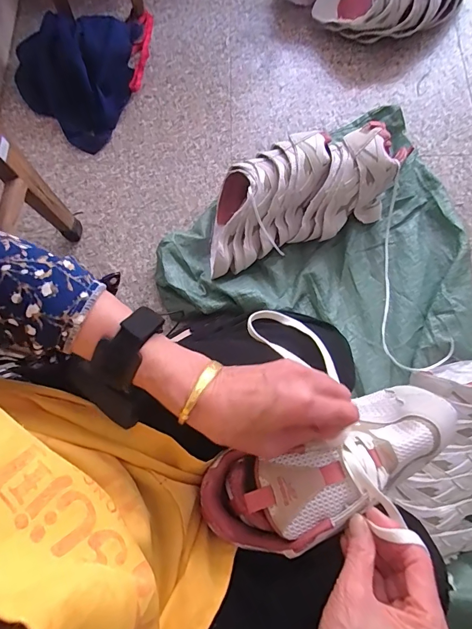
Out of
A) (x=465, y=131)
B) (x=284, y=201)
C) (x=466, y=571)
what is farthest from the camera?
(x=465, y=131)

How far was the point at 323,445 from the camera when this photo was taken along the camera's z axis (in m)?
0.34

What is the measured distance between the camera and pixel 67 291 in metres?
0.28

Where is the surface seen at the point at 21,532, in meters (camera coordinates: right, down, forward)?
(-0.121, 0.123, 0.215)

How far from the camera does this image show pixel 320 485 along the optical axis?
321 mm

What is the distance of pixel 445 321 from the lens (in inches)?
31.02

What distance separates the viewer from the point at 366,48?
110.7 cm

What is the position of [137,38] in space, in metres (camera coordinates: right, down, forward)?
(-0.301, -0.840, 1.162)

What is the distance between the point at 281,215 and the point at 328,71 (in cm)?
55.0

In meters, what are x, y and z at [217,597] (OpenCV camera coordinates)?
(-0.015, 0.232, 0.312)

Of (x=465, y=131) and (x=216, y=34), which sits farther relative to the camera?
(x=216, y=34)

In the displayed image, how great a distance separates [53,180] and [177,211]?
34.1 cm

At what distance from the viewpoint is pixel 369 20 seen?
996 millimetres

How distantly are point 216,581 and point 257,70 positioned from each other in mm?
1198

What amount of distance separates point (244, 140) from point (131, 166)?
299mm

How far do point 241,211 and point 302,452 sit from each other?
528mm

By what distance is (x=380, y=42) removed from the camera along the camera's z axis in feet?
3.58

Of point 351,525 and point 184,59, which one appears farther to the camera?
point 184,59

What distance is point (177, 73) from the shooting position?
110.3cm

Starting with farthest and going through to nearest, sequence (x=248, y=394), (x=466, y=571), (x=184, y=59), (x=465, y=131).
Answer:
(x=184, y=59), (x=465, y=131), (x=466, y=571), (x=248, y=394)

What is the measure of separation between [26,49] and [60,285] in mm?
1175

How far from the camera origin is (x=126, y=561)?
0.807 feet

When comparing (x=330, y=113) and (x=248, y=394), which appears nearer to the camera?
(x=248, y=394)
